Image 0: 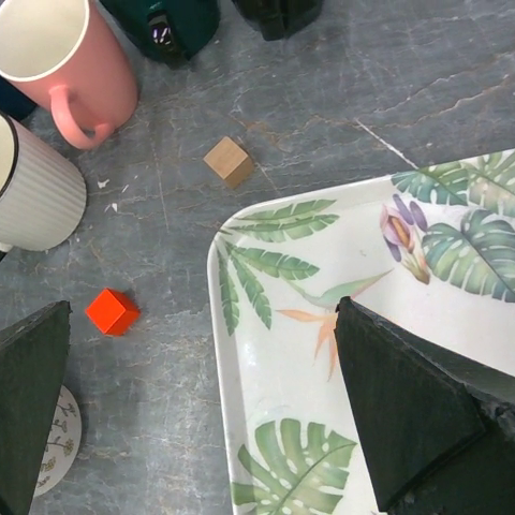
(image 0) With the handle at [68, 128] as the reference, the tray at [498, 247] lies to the right in the picture.
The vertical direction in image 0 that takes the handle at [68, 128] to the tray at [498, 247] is down.
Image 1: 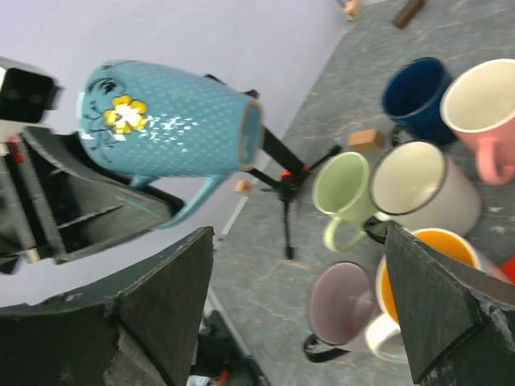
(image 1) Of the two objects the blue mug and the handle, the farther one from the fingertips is the handle.
